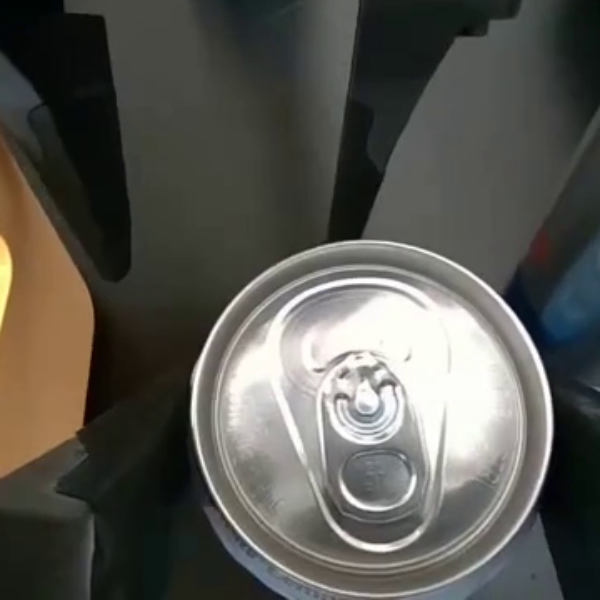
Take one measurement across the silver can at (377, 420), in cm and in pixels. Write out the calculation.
Actual size ~ 5.6 cm
Opposite edges: (192, 420), (550, 420)
Size in pixels = 550 - 192 = 358 px
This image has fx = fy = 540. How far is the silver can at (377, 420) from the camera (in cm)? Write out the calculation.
Distance from the camera = focal length * actual size / size in pixels = 540 * 5.6 / 358 = 8.4 cm
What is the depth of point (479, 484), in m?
0.08
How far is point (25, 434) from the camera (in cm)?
16.0
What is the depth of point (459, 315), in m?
0.09
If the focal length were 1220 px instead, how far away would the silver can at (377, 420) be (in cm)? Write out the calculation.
Distance from the camera = focal length * actual size / size in pixels = 1220 * 5.6 / 358 = 19.1 cm
